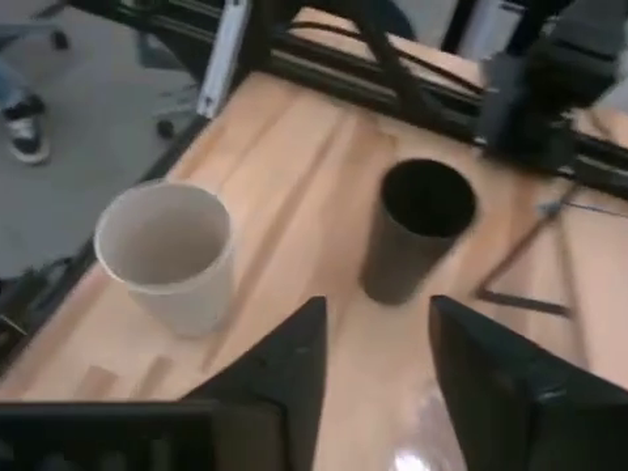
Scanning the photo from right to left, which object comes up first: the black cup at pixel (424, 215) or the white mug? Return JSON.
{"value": "the black cup"}
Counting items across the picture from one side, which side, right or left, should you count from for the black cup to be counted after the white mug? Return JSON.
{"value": "left"}
